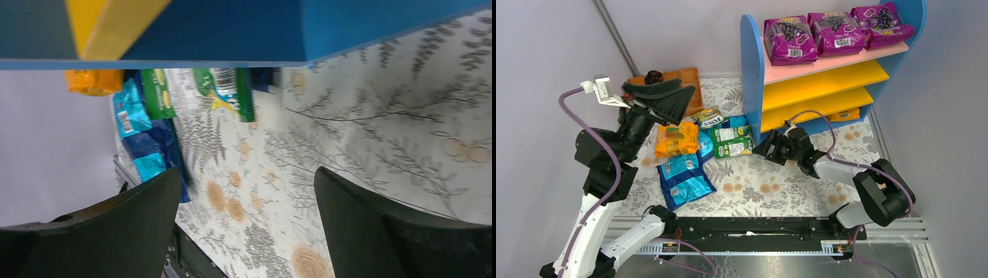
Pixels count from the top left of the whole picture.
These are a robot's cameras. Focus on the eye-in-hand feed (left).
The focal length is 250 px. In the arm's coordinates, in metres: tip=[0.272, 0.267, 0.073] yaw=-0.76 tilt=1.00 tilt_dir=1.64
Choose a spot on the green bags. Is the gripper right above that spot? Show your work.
Green bags: pixel (226, 87)
Spot straight below the gripper: (315, 149)
Gap right in the picture: about -0.040 m
Gap up in the picture: about 0.048 m
Picture right, in the arm's axes = (cos(yaw), sin(yaw)) = (cos(-0.76), sin(-0.76)) = (0.725, -0.689)
Picture up, in the arm's axes = (-sin(yaw), cos(yaw)) = (0.689, 0.725)
Move = gap right * picture right + gap up * picture up = -0.040 * (0.725, -0.689) + 0.048 * (0.689, 0.725) = (0.004, 0.062) m
New position = tip + move = (0.272, 0.267) + (0.004, 0.062) = (0.276, 0.329) m
Distance to move = sqrt(0.004^2 + 0.062^2) = 0.062 m
Lined up (within 0.02 m)? 0.062 >= 0.02, so no
